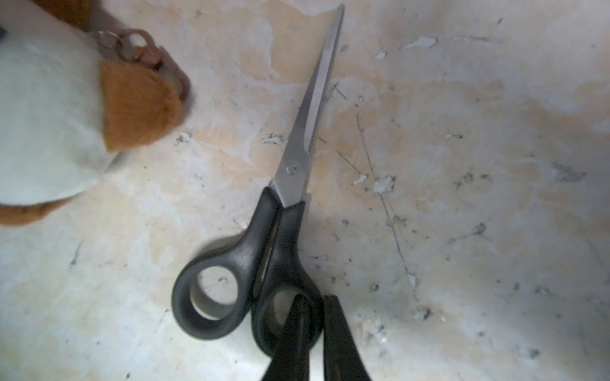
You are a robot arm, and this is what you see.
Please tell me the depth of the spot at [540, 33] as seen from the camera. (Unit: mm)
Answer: 85
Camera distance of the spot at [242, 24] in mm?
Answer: 87
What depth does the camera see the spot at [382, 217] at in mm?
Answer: 92
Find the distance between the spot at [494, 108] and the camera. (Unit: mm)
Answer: 87
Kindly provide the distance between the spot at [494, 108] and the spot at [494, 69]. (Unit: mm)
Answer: 14
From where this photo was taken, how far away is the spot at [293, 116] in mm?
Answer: 91
